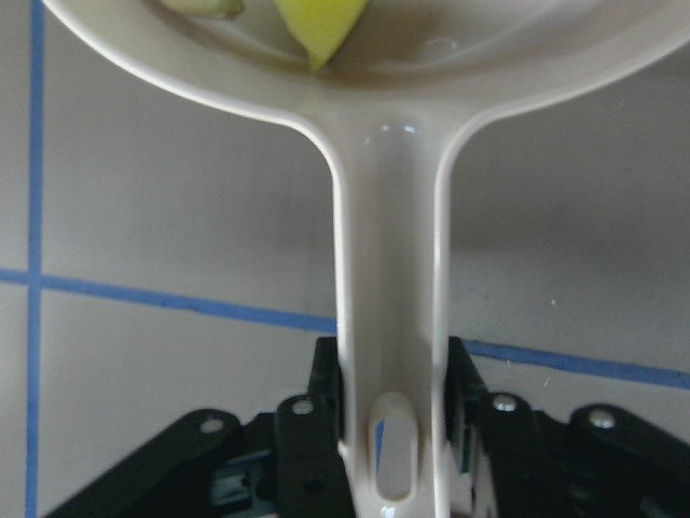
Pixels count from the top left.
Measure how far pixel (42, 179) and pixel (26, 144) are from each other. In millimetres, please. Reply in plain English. Pixel (42, 179) and pixel (26, 144) are 25 mm apart.
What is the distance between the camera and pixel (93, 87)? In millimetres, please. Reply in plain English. Measured from the camera, pixel (93, 87) is 318 mm away.
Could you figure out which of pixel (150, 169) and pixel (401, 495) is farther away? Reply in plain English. Between pixel (150, 169) and pixel (401, 495), the more distant from the lens is pixel (150, 169).
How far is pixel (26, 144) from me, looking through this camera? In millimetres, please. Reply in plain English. The camera is separated from pixel (26, 144) by 329 mm.
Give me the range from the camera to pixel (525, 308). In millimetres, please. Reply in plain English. Pixel (525, 308) is at a depth of 293 mm.
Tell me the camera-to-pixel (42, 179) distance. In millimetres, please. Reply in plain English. The z-distance from the camera to pixel (42, 179) is 330 mm.
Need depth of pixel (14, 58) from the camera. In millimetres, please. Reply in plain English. Pixel (14, 58) sits 324 mm from the camera.
